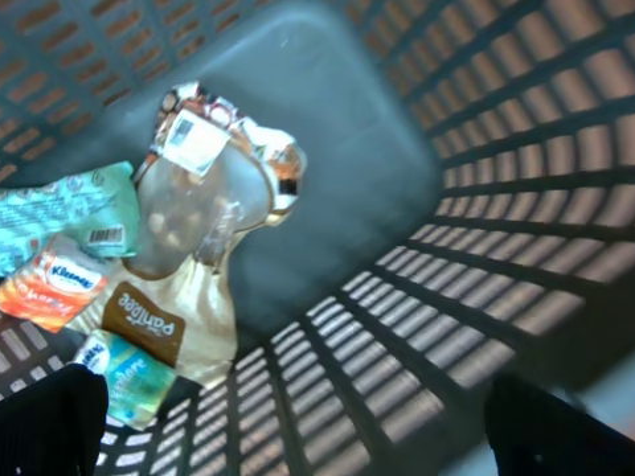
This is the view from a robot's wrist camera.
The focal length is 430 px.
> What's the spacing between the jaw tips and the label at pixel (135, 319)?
27.1 cm
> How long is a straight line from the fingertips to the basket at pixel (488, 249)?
20.5 cm
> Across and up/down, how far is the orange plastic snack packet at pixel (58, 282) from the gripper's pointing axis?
left 16.7 cm, then down 9.1 cm
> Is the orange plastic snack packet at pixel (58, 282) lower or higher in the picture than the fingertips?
higher
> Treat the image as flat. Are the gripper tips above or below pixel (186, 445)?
above
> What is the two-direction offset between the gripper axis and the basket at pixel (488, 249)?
right 11.9 cm, then down 4.7 cm
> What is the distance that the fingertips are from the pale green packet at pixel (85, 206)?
29.5 cm
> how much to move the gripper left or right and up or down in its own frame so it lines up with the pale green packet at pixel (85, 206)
left 16.2 cm, then down 5.2 cm
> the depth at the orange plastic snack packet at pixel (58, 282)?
30.7 cm
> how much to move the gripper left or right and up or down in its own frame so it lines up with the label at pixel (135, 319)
left 12.2 cm, then down 13.2 cm
